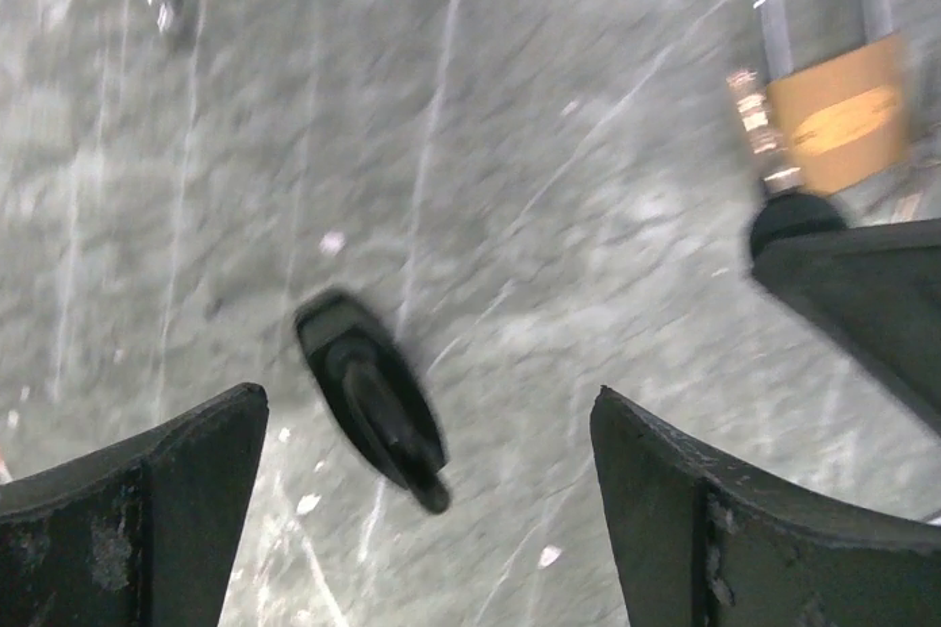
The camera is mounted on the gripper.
[request] In which direction and by how much should the end effector translate sideways to align with the padlock @ 837,100 in meters? Use signs: + is right.
[reply] 0.156
[request] By how much should the gripper move forward to bring its tips level with the padlock @ 837,100 in meters?
[reply] 0.132
